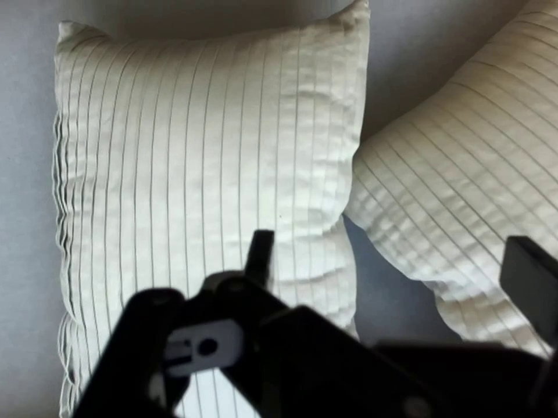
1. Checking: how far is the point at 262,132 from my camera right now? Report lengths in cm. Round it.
33 cm
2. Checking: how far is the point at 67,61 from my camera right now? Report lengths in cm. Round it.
35 cm
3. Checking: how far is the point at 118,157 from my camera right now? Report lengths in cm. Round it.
34 cm
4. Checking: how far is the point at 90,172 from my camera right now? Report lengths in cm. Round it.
34 cm
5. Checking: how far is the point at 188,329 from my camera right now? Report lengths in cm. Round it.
11 cm
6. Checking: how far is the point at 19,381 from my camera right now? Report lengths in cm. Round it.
49 cm
